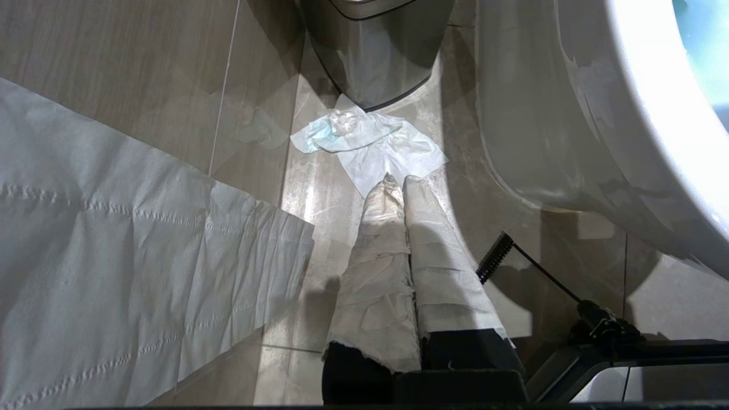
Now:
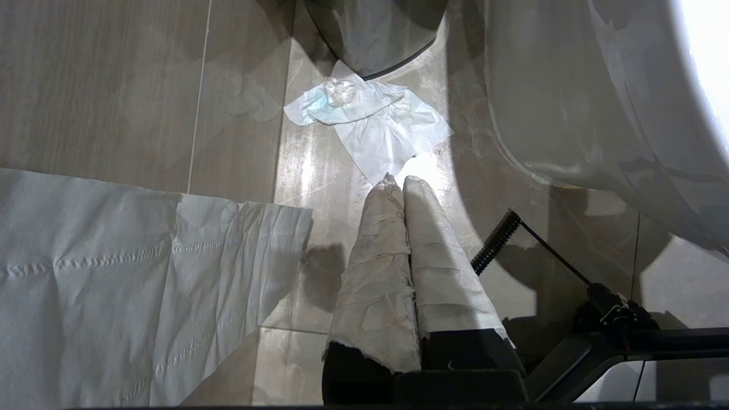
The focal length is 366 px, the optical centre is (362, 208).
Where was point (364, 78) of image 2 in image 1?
[365, 110]
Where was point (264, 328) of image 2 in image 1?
[265, 346]
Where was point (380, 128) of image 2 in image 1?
[380, 156]
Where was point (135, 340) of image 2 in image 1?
[176, 294]
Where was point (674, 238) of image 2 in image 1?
[661, 260]
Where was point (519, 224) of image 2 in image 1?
[512, 246]
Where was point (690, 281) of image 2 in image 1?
[679, 302]
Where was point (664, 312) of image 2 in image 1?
[656, 333]
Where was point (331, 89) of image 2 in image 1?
[335, 119]
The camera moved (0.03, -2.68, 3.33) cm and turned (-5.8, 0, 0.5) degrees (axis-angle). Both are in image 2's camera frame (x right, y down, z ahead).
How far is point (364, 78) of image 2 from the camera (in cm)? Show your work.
In image 1: (365, 110)
Lens distortion: small
Without the rotation = (365, 110) rotated by (5.8, 0, -0.5) degrees = (364, 69)
Disparity in y = 69 - 78 = -9 px, too small to triangulate
Estimated depth: about 61.3 cm
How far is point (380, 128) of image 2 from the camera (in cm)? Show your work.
In image 1: (380, 156)
Lens distortion: small
Without the rotation = (380, 156) rotated by (5.8, 0, -0.5) degrees = (380, 117)
Disparity in y = 117 - 128 = -11 px
Pixels from centre = 117 - 208 = -91 px
Depth = (focal length * move down - pixels from centre * move ahead) / disparity = (366 * (-2.68) - (-91) * 3.33) / (-11) = (-980.88 - (-303.03)) / (-11) = -677.85 / (-11) = 61.6 cm
